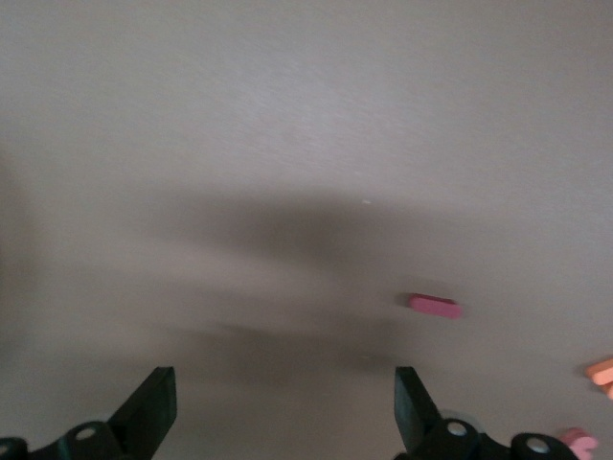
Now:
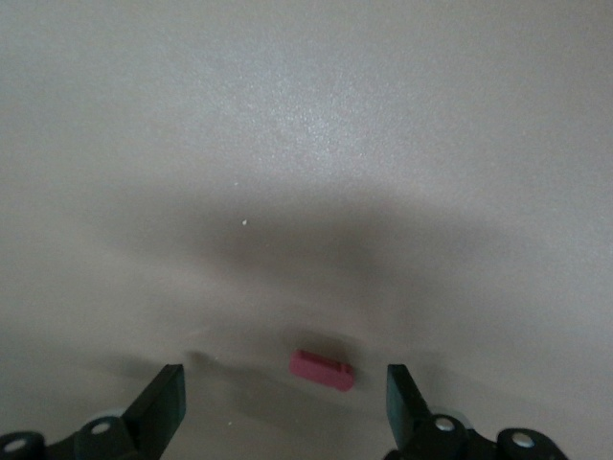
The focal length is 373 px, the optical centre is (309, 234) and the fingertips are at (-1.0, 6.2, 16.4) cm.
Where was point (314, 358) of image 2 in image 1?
[428, 298]
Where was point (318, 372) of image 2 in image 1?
[433, 307]
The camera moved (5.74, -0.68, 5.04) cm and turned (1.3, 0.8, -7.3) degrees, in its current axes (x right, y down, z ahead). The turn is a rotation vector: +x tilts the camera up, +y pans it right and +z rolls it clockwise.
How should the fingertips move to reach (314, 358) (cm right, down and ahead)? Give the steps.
Match in image 1: (428, 298)
Lens distortion: small
With the camera's turn undone = (428, 298) rotated by (-1.3, -0.8, 7.3) degrees = (413, 321)
Disparity in x = 413 - 314 = 99 px
Pixels from centre = 413 - 309 = 104 px
Depth = (focal length * move right - pixels from centre * move ahead) / disparity = (373 * 5.74 - 104 * 5.04) / 99 = (2141.02 - 524.16) / 99 = 1616.86 / 99 = 16.3 cm
Right of the camera = (x - centre x) * depth / focal length = (314 - 309) * 16.3 / 373 = 0.2 cm
Down from the camera = (y - centre y) * depth / focal length = (358 - 234) * 16.3 / 373 = 5.4 cm
From the fingertips = (right, down, depth) - fingertips = (0.2, 5.4, 16.3) - (-1.0, 6.2, 16.4) = (1.2, -0.8, -0.1) cm
Would closing now pinch that exact spot? yes
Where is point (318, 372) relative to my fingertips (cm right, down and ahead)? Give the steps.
Match in image 1: (433, 307)
Lens distortion: small
With the camera's turn undone = (433, 307) rotated by (-1.3, -0.8, 7.3) degrees = (417, 330)
Disparity in x = 417 - 318 = 99 px
Pixels from centre = 417 - 309 = 108 px
Depth = (focal length * move right - pixels from centre * move ahead) / disparity = (373 * 5.74 - 108 * 5.04) / 99 = (2141.02 - 544.32) / 99 = 1596.7 / 99 = 16.1 cm
Right of the camera = (x - centre x) * depth / focal length = (318 - 309) * 16.1 / 373 = 0.4 cm
Down from the camera = (y - centre y) * depth / focal length = (372 - 234) * 16.1 / 373 = 6.0 cm
From the fingertips = (right, down, depth) - fingertips = (0.4, 6.0, 16.1) - (-1.0, 6.2, 16.4) = (1.4, -0.2, -0.3) cm
Would closing now pinch that exact spot? yes
